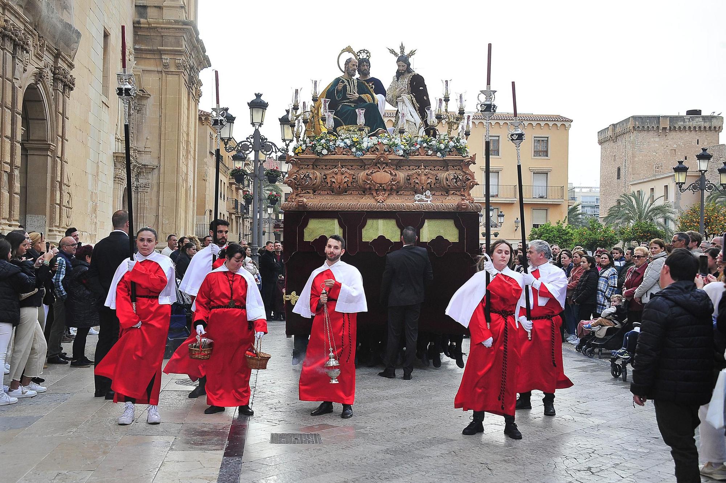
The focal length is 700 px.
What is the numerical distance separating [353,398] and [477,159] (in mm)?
44748

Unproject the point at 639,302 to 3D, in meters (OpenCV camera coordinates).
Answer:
(3.92, 0.87, 9.93)

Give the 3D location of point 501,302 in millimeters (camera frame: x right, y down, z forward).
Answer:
(1276, 563, 6480)

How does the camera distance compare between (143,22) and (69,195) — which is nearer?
(69,195)

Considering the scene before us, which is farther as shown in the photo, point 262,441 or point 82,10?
point 82,10

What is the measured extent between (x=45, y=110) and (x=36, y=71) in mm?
1178

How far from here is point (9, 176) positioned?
42.1 ft

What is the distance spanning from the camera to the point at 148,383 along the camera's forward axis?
6.56m

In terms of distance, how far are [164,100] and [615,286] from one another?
729 inches

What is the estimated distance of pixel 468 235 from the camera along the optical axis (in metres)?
9.86

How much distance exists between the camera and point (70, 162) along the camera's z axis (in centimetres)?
1677

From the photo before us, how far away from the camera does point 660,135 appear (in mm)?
64438

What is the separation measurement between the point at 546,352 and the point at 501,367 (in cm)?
121

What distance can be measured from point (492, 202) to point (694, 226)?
1761 cm

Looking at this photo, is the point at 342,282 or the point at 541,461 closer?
the point at 541,461

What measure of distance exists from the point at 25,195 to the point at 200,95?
1629 cm

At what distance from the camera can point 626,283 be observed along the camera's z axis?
1070 centimetres

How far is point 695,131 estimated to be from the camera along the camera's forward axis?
6456 centimetres

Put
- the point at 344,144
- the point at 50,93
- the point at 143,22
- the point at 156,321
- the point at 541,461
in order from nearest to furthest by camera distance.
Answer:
the point at 541,461, the point at 156,321, the point at 344,144, the point at 50,93, the point at 143,22

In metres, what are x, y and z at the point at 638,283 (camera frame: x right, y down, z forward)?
(4.08, 0.62, 10.39)

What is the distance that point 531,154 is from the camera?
52.5 m

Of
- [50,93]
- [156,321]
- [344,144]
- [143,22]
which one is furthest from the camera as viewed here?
[143,22]

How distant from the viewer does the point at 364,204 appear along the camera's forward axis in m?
9.84
